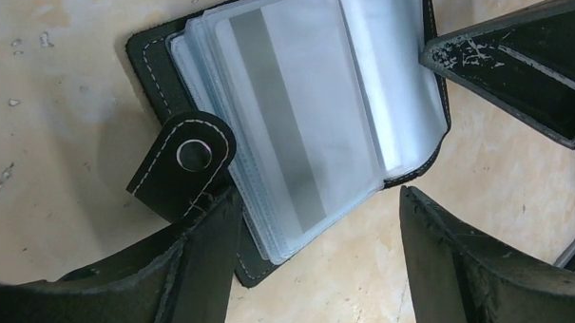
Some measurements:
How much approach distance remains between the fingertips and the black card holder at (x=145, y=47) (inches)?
0.9 inches
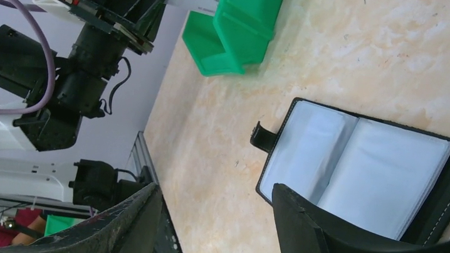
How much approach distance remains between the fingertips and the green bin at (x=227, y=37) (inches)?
8.4 inches
